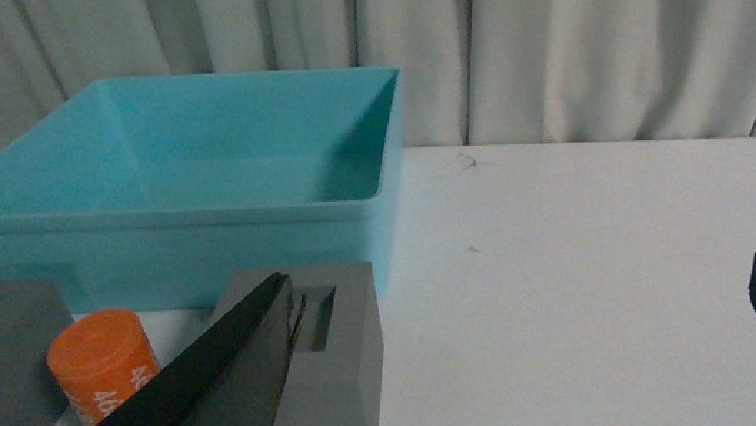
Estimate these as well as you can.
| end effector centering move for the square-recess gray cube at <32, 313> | Left: 26 centimeters, down: 18 centimeters |
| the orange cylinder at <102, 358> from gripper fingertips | 29 centimeters |
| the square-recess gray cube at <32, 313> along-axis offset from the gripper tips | 16 centimeters |
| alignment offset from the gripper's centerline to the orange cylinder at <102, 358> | Left: 20 centimeters, down: 18 centimeters |
